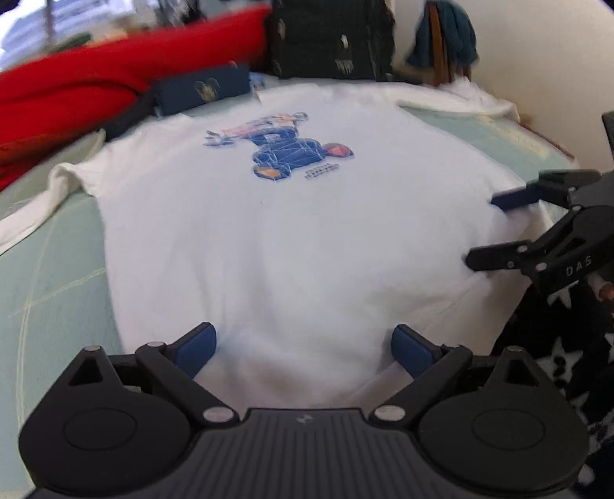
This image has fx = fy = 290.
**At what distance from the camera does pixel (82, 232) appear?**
~214 mm

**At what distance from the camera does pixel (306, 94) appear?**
~485 mm

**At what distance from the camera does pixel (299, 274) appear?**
~172 mm

